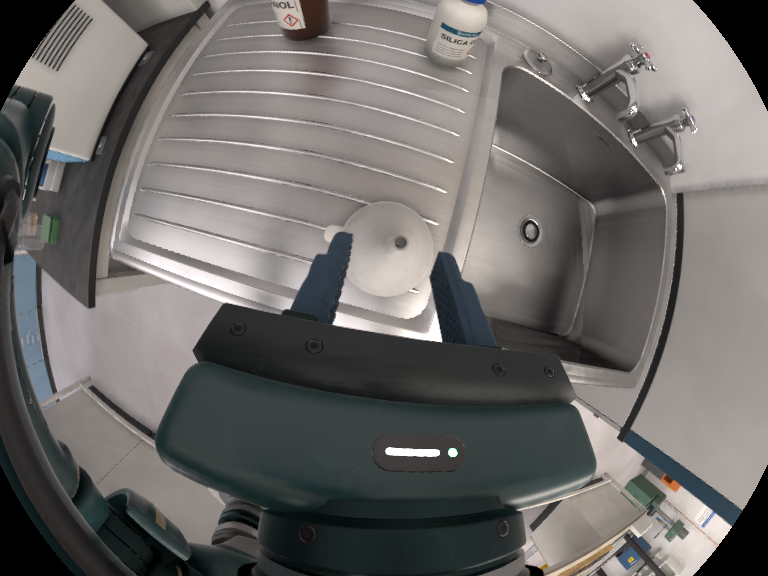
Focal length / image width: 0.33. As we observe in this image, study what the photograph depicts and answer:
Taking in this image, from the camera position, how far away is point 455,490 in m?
0.036

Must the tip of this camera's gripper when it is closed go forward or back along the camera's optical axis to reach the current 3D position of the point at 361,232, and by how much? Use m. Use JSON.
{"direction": "forward", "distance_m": 0.114}

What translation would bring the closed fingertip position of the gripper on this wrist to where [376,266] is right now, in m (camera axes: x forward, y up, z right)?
(0.106, 0.003, -0.013)

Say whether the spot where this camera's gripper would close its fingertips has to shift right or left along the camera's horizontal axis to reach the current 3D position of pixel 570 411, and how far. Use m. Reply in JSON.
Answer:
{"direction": "right", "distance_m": 0.048}

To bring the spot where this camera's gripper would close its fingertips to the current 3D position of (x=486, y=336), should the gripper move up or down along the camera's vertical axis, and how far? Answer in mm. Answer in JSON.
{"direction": "down", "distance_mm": 38}

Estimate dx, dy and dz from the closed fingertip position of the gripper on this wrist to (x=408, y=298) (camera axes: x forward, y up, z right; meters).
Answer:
(0.167, -0.032, 0.025)

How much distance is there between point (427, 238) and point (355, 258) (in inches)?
3.46

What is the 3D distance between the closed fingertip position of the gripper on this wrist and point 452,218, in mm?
191

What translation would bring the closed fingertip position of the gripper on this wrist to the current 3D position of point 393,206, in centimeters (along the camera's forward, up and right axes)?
(13.5, 7.6, 0.6)

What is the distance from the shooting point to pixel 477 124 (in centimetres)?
29.4

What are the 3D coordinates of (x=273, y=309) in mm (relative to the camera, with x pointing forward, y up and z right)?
(299, -27, -139)

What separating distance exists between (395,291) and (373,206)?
0.104 m

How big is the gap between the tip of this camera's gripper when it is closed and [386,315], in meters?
0.175

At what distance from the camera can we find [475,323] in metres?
0.098

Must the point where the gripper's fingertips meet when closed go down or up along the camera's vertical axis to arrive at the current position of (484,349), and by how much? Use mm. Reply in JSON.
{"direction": "down", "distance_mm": 37}

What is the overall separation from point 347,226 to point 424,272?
10.6 centimetres

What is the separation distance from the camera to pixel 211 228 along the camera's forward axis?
0.940 ft

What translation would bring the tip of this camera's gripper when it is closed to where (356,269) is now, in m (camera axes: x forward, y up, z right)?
(0.130, 0.001, -0.036)

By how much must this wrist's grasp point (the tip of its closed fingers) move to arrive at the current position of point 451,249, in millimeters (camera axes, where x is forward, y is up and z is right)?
(157, 29, 79)

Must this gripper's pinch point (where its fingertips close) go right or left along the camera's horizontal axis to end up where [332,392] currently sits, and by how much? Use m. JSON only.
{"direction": "left", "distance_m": 0.017}
